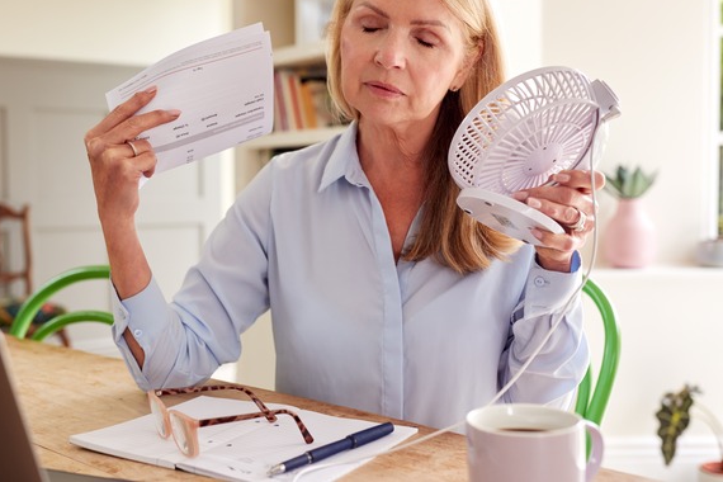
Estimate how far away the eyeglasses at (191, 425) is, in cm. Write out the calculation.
Opposite edges: (157, 429), (297, 413)
Physical span across the view ~ 16.3 cm
Apparent span = sqrt((297 - 157)**2 + (429 - 413)**2) = 141 px
Focal length ~ 880 px
Depth = focal length * physical span / apparent span = 880 * 16.3 / 141 = 101.7 cm
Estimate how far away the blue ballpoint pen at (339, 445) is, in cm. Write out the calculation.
Opposite edges: (268, 473), (394, 426)
Physical span across the view ~ 14.9 cm
Apparent span = sqrt((394 - 268)**2 + (473 - 426)**2) = 134 px
Depth = focal length * physical span / apparent span = 880 * 14.9 / 134 = 97.9 cm
